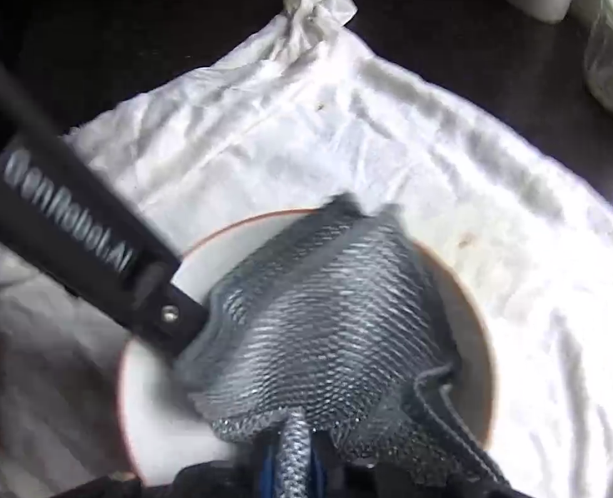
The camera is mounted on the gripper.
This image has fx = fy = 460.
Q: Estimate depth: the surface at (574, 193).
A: About 239 mm from the camera.
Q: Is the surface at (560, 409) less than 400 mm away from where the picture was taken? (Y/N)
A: Y.
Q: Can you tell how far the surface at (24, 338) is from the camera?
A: It's roughly 200 mm from the lens.
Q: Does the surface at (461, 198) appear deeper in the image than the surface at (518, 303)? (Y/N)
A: Y.
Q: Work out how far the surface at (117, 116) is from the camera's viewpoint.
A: Close to 265 mm.
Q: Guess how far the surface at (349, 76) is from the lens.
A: 290 mm, roughly.
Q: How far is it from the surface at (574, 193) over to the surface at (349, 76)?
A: Straight line: 155 mm.
